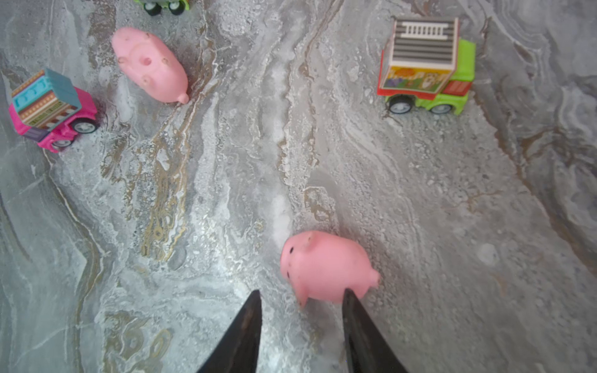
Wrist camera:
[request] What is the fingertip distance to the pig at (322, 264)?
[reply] 0.019 m
